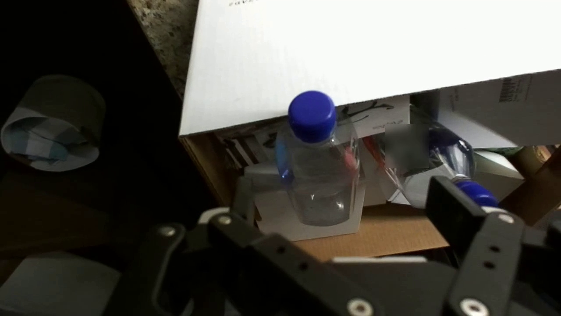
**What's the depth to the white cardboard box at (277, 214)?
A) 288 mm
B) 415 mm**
B

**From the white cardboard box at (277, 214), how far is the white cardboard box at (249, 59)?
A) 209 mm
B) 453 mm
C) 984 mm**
A

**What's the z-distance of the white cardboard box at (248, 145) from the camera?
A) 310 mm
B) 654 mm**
A

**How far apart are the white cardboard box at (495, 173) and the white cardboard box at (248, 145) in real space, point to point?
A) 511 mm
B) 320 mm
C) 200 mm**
B

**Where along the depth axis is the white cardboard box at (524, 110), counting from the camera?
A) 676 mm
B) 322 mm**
B

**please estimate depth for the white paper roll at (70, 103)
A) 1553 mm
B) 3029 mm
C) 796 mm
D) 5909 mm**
A

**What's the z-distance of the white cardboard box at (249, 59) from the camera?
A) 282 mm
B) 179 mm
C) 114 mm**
A

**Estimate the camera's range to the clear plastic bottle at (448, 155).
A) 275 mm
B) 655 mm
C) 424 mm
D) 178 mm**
A

